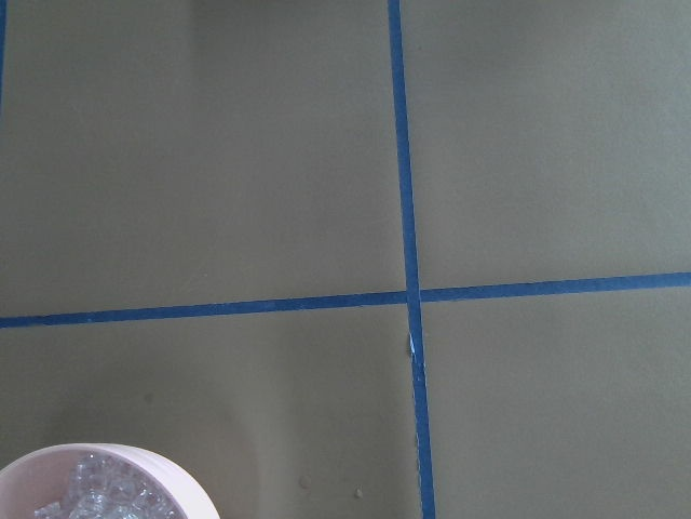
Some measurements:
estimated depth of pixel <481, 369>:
39 centimeters
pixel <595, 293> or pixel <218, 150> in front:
Pixel <595, 293>
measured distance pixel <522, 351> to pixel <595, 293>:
7 centimeters
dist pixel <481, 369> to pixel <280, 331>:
16 centimeters
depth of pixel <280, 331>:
42 centimeters
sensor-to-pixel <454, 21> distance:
43 centimeters
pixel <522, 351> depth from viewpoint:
38 centimeters
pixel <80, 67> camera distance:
49 centimeters
